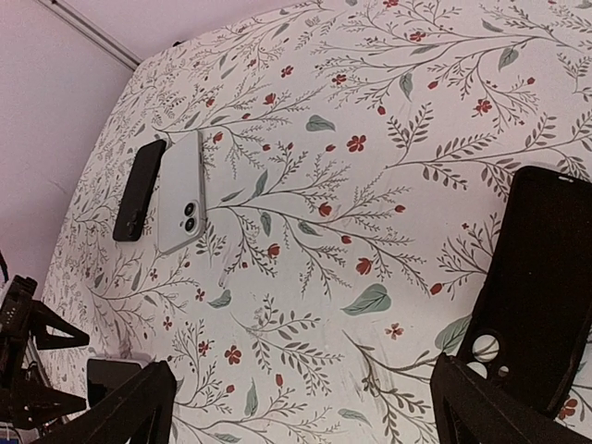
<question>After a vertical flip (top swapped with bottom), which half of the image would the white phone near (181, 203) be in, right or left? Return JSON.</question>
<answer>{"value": "left"}</answer>
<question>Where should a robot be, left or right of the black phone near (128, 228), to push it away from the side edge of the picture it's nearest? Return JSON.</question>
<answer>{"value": "left"}</answer>
